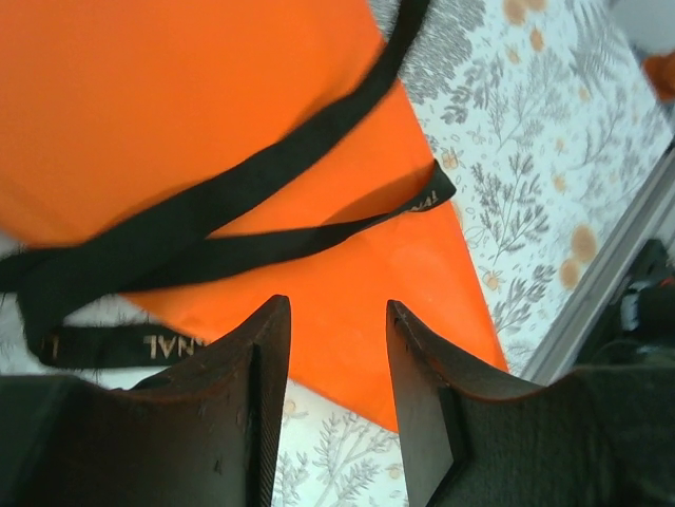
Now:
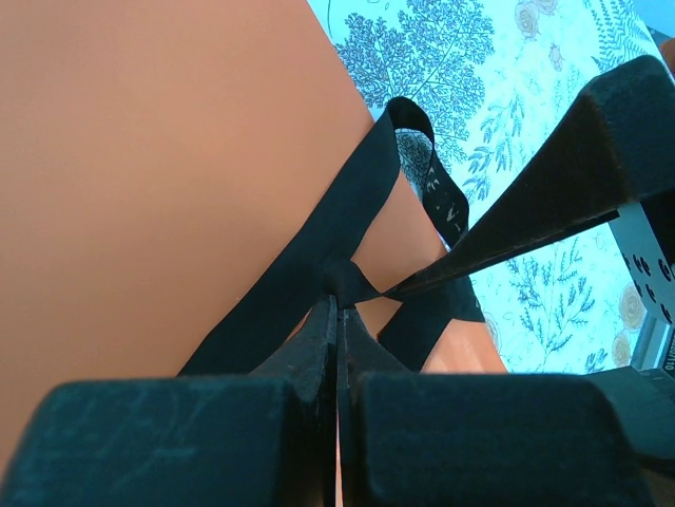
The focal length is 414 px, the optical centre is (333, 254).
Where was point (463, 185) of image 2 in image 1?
[445, 109]
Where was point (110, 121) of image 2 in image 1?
out of view
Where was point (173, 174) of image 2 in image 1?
[252, 27]
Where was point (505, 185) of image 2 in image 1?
[480, 119]
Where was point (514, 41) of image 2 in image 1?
[501, 22]
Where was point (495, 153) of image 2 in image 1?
[474, 94]
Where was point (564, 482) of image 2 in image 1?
on the gripper
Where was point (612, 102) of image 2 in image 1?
moved
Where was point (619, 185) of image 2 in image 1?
moved
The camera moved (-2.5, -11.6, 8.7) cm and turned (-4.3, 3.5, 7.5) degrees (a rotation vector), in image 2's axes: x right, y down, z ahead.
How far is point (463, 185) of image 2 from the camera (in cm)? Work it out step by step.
Match in image 1: (445, 109)
Lens distortion: small
Corrected for the turn = (445, 109) rotated by (4.3, -3.5, -7.5) degrees = (399, 63)
Shift in y = 63 − 185 = -122 px
Pixels from centre = 63 − 254 = -191 px
Depth = (focal length × move down − pixels from centre × move ahead) / shift = (414 × (-11.6) − (-191) × 8.7) / (-122) = (-4802.4 − (-1661.7)) / (-122) = -3140.7 / (-122) = 25.7 cm
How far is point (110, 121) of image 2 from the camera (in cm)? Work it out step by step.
Match in image 1: out of view, so can't triangulate
Depth by eye ≈ 13.3 cm
